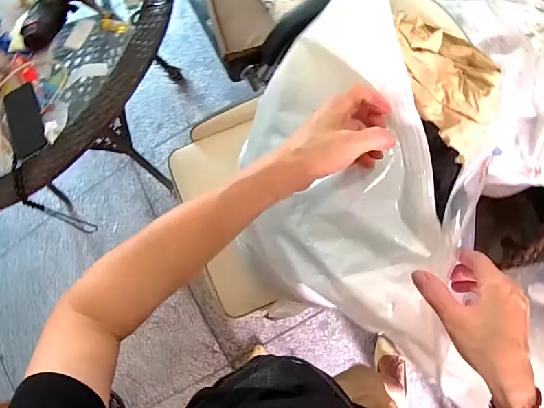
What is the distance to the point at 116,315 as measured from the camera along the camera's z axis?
31.4 cm

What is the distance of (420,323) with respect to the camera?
375 millimetres

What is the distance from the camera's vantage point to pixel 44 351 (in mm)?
273

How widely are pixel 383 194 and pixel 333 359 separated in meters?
0.992

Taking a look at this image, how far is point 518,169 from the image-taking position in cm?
62.7

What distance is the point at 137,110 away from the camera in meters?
1.547

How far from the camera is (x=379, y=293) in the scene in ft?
1.267

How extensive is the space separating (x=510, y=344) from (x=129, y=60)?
804 millimetres

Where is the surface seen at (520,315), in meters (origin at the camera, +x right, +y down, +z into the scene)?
(0.197, 0.086, 0.287)

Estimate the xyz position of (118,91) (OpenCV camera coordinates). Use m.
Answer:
(-0.310, -0.228, 0.788)

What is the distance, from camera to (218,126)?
101.4 centimetres

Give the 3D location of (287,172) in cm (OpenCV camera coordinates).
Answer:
(1.2, -2.5, 33.8)

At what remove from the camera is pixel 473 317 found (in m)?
0.290

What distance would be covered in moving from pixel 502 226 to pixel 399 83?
1.298m

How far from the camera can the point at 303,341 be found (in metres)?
1.298
